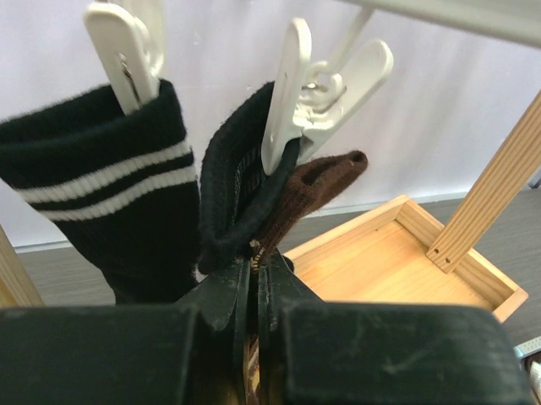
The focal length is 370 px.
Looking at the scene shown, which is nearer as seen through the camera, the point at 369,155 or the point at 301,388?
the point at 301,388

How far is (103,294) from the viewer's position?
48.3 cm

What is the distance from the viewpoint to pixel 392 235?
0.63 meters

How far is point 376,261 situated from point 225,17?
41.4cm

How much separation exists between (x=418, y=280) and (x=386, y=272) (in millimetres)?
51

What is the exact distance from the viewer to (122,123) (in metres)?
0.11

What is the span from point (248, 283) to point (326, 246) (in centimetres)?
46.7

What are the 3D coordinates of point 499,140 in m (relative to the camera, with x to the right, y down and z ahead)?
(0.429, -0.117, 0.694)

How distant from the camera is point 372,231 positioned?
2.054ft

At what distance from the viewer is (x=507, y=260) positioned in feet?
2.10

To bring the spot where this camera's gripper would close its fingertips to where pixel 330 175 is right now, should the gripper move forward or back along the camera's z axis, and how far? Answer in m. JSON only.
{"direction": "back", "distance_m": 0.022}

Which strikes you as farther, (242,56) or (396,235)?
(396,235)

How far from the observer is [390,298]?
54.1cm

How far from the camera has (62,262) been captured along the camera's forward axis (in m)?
0.51

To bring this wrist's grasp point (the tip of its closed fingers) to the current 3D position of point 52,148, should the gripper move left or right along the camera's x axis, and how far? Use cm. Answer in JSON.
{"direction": "left", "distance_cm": 5.7}

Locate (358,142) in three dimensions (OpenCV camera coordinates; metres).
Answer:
(0.142, -0.097, 0.592)

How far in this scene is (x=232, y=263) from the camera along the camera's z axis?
0.368ft

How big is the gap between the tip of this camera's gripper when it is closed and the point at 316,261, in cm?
42.3

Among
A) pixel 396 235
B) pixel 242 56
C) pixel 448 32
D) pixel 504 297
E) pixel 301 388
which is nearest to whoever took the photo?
pixel 301 388

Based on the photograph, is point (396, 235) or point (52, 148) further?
point (396, 235)

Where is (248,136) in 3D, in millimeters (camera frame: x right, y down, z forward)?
(-8, -24, 130)

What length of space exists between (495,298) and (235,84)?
48.6cm

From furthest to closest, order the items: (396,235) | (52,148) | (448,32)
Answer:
(396,235) > (448,32) > (52,148)

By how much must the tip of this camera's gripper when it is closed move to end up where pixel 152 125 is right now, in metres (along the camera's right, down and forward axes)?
(-0.031, -0.044, -0.031)

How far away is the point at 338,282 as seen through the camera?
548 millimetres

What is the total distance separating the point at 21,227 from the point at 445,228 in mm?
625

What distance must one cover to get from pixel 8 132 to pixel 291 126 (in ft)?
0.28
